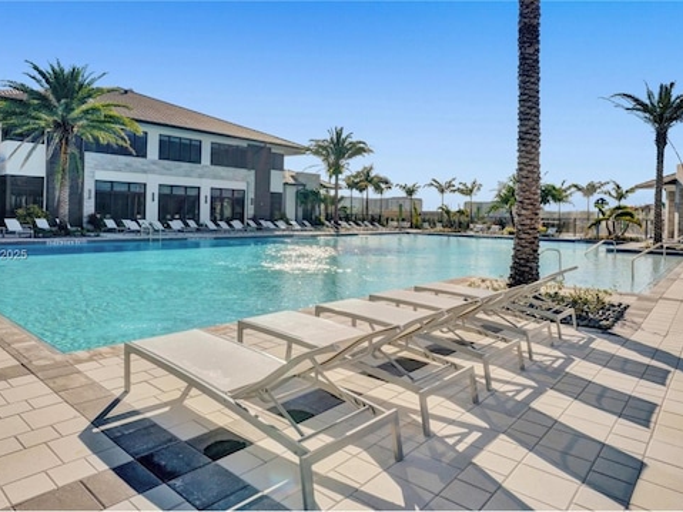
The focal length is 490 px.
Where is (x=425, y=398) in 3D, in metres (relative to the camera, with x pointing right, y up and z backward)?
(0.60, -1.02, -3.56)

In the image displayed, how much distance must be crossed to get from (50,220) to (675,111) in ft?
92.2

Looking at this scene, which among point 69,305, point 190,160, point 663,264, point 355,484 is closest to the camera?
point 355,484

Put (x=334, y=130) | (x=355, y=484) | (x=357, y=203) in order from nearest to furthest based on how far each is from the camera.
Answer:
(x=355, y=484)
(x=334, y=130)
(x=357, y=203)

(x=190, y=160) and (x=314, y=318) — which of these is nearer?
(x=314, y=318)

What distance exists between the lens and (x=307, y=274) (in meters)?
13.9

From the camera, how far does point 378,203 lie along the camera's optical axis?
50086mm

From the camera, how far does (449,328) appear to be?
541 cm

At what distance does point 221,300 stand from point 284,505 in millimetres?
7304

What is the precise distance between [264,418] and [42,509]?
62.6 inches

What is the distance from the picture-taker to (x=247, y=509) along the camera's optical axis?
249 cm

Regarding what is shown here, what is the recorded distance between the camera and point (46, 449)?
9.54 ft

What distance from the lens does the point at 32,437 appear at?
10.00ft

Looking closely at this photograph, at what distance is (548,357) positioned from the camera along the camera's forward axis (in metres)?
5.64

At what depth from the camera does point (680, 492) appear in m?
2.93

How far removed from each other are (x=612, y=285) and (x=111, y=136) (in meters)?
20.6

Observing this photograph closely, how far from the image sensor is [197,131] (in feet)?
93.7

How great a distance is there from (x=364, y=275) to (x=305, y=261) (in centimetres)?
369

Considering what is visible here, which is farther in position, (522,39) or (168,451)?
(522,39)

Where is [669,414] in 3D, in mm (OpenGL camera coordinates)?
(2603, -1264, -4129)

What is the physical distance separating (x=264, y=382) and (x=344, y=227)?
35.6 m

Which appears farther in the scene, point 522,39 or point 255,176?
point 255,176

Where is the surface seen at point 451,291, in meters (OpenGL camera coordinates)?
(1.47, -0.48, -6.73)
